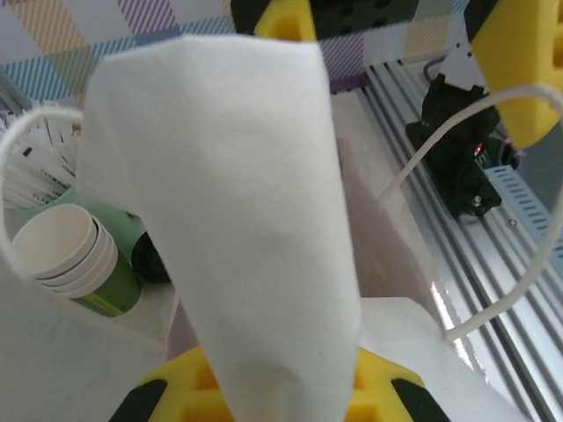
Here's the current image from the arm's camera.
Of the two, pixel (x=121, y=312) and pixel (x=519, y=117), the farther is pixel (x=121, y=312).
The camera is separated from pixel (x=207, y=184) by 2 inches.
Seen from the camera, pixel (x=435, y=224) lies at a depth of 19 inches.
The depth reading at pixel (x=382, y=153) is 23 inches.
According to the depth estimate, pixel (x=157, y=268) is 19 inches from the camera.
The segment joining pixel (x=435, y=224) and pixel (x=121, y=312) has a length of 17 inches.
